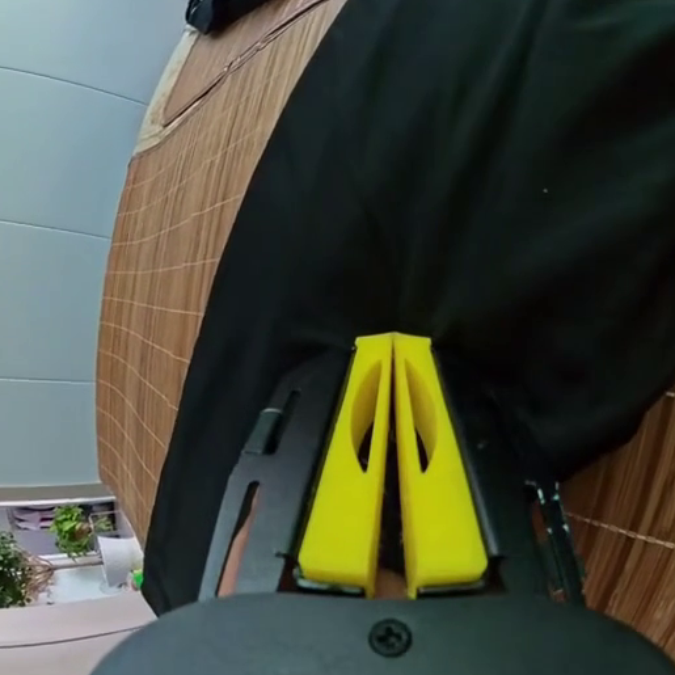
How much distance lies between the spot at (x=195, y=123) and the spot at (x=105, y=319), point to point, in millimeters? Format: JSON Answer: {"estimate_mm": 553}
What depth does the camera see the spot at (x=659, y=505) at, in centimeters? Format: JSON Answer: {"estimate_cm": 10.2}
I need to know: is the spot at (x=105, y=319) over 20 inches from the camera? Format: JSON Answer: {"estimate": true}
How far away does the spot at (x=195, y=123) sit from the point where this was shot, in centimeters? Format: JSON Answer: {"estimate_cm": 57.5}
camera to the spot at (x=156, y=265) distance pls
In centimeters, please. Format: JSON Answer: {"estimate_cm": 62.2}
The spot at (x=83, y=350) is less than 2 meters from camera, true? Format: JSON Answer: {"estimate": true}
